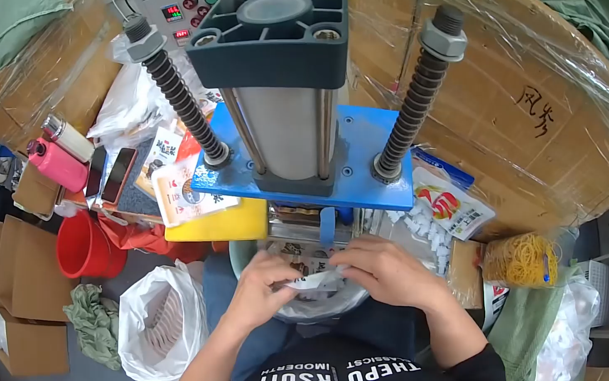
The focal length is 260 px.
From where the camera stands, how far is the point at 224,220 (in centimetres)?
45.7

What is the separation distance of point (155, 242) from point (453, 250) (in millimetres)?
833

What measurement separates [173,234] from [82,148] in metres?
0.456

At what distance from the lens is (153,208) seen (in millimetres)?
506

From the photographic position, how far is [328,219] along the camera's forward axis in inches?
16.16

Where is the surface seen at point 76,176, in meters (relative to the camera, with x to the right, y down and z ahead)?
(-0.673, -0.047, 0.529)

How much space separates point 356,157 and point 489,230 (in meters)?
0.301

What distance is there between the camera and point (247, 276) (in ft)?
1.006

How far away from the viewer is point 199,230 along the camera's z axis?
0.450 metres

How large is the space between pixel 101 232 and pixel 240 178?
1.164 m

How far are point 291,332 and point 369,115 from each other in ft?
1.592

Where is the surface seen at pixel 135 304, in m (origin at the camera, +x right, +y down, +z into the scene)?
(-0.561, 0.377, 0.653)

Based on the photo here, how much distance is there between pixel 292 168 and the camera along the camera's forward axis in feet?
0.699

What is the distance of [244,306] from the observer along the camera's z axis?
29.3 cm

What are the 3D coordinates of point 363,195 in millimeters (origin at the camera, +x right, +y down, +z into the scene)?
(57, 5, 245)

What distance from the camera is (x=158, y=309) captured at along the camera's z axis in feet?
3.003

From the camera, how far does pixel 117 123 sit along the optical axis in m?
0.543
